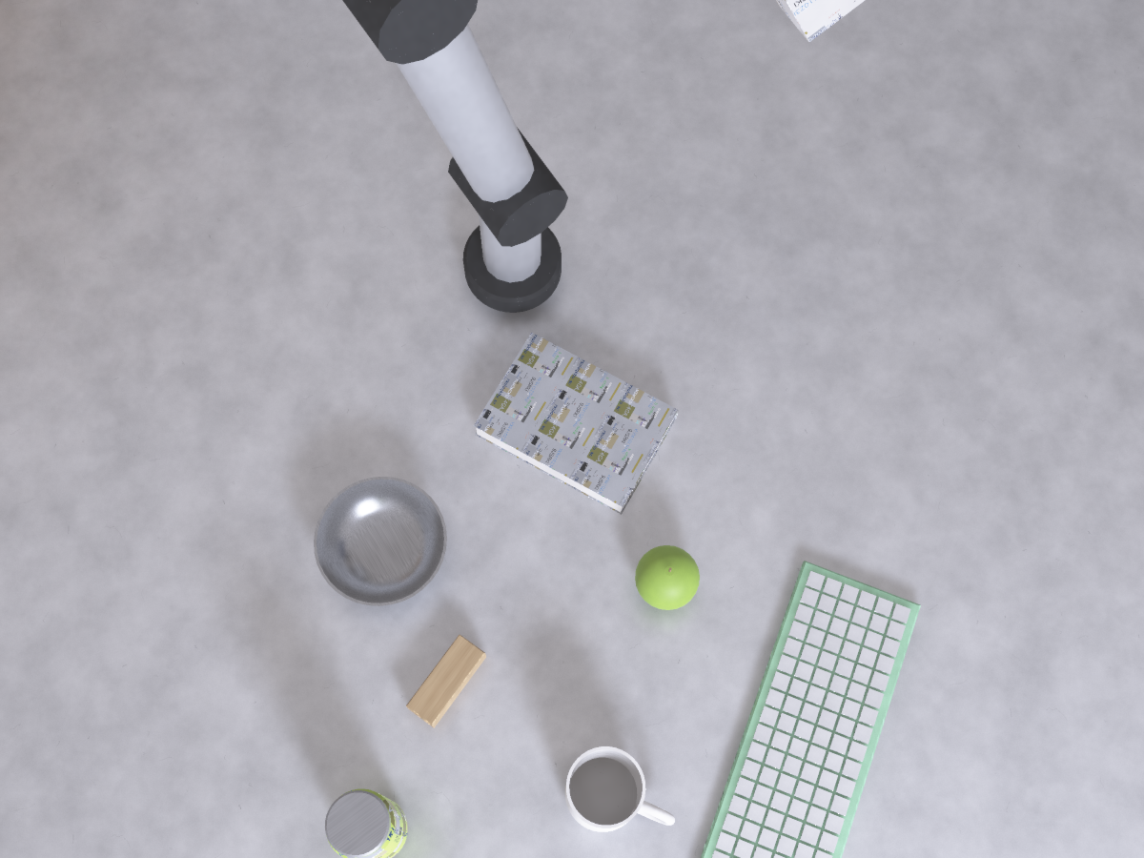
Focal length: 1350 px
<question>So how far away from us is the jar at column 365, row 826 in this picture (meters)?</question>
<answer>It's about 1.22 m away.</answer>
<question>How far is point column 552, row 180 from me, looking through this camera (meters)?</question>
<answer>It's roughly 1.34 m from the lens.</answer>
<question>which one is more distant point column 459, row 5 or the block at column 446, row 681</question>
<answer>The block at column 446, row 681, I'd say.</answer>
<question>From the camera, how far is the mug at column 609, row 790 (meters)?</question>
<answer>That's 1.37 m.</answer>
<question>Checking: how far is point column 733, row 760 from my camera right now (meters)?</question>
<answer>1.39 m.</answer>
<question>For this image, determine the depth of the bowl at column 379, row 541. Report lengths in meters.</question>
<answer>Around 1.45 m.</answer>
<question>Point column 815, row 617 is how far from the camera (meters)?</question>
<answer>The depth is 1.42 m.</answer>
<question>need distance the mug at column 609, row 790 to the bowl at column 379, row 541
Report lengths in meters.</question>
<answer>I get 0.36 m.</answer>
